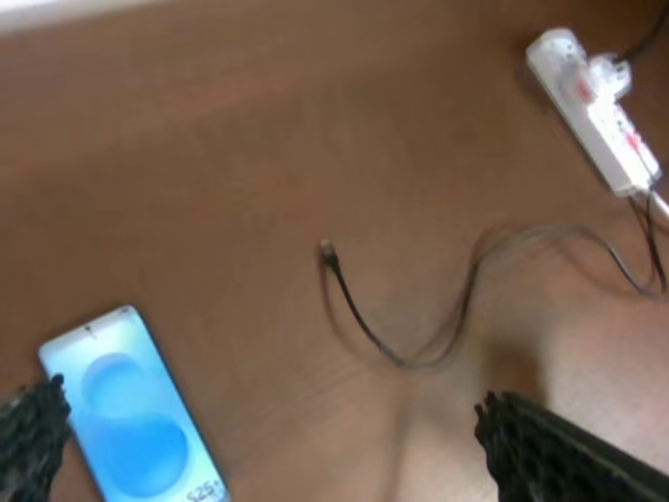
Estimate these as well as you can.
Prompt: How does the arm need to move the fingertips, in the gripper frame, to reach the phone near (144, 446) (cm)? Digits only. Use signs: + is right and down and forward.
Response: -10.1, 20.0, 16.1

